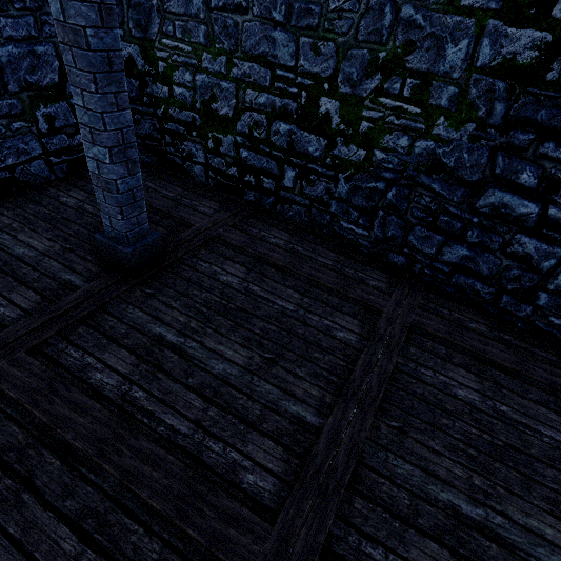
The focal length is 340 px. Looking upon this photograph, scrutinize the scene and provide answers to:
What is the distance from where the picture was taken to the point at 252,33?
4.65 m

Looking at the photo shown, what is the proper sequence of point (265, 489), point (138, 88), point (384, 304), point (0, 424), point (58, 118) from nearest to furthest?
point (265, 489) < point (0, 424) < point (384, 304) < point (58, 118) < point (138, 88)

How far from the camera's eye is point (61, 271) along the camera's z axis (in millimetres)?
4066

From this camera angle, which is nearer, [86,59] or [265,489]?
[265,489]

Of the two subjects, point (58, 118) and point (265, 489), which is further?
point (58, 118)

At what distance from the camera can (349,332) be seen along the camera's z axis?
12.6 ft

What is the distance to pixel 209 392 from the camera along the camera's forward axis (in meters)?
3.04

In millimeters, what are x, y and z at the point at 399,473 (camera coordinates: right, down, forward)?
(975, 1579, 2640)

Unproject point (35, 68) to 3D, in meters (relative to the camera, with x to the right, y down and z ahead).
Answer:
(-3.42, -2.94, 5.02)

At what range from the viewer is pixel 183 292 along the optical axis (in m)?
4.05

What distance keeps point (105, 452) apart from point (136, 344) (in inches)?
42.1

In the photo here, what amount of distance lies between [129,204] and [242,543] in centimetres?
334

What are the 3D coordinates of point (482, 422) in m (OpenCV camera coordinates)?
(1.94, 1.37, 3.09)

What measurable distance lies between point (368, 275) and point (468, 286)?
1.33 metres

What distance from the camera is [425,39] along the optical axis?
12.2ft

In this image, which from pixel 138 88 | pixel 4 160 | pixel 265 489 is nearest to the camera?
pixel 265 489

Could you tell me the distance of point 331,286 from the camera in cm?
441

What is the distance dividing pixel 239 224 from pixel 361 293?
227cm

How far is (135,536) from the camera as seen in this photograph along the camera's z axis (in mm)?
2166

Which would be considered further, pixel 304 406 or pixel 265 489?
pixel 304 406

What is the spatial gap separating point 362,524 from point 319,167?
439cm

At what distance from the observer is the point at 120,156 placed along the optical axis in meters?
3.47

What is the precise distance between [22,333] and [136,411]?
56.1 inches
